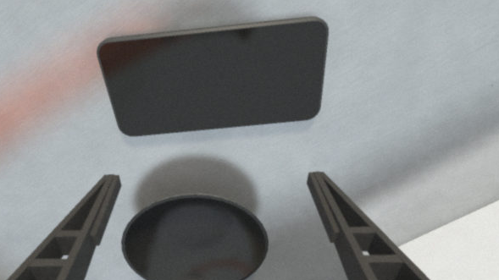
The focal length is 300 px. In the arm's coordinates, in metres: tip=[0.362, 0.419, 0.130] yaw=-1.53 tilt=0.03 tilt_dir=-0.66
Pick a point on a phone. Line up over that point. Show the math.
Phone: pixel (216, 76)
Where the gripper would land: (208, 76)
Gap right in the picture ≈ 0.006 m
Gap up in the picture ≈ 0.001 m
Picture right, in the arm's axes = (cos(yaw), sin(yaw)) = (cos(-1.53), sin(-1.53)) = (0.041, -0.999)
Picture up, in the arm's axes = (-sin(yaw), cos(yaw)) = (0.999, 0.041)
Move = gap right * picture right + gap up * picture up = 0.006 * (0.041, -0.999) + 0.001 * (0.999, 0.041) = (0.001, -0.006) m
New position = tip + move = (0.362, 0.419) + (0.001, -0.006) = (0.363, 0.413) m
Distance to move = sqrt(0.001^2 + (-0.006)^2) = 0.006 m
Lined up before the move (within 0.02 m)? 0.006 < 0.02, so yes
